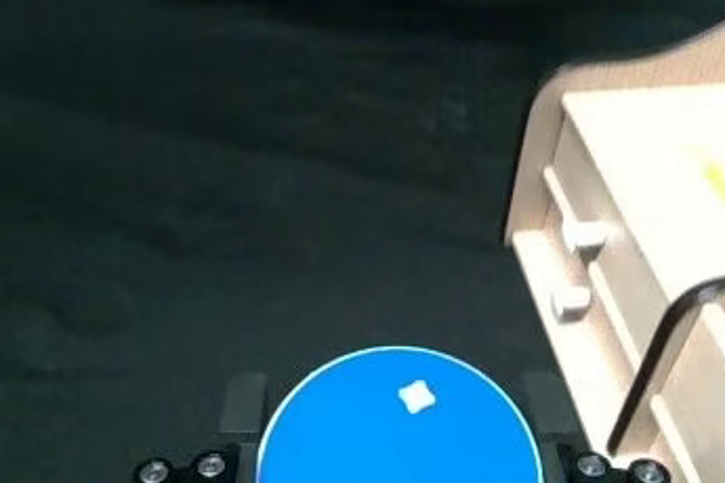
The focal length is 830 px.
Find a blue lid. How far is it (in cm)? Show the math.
Pixel: (396, 458)
Opposite edges: (258, 467), (537, 461)
Apparent span = sqrt((537 - 258)**2 + (467 - 461)**2) = 279 px
Actual span ~ 4.9 cm
Distance = focal length * actual span / apparent span = 830 * 4.9 / 279 = 14.6 cm
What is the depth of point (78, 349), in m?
0.322
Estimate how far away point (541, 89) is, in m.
0.317
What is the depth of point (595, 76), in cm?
31.6
